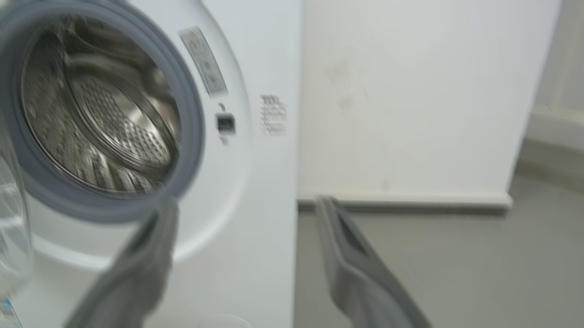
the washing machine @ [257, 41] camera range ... 42.1 cm
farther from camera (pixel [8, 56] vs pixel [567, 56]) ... Pixel [567, 56]
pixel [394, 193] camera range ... 115.7 cm
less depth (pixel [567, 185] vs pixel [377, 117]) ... Pixel [377, 117]
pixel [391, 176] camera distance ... 113.4 cm
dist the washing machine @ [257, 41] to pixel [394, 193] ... 85.0 cm
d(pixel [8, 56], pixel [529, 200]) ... 150.2 cm
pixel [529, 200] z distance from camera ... 131.3 cm
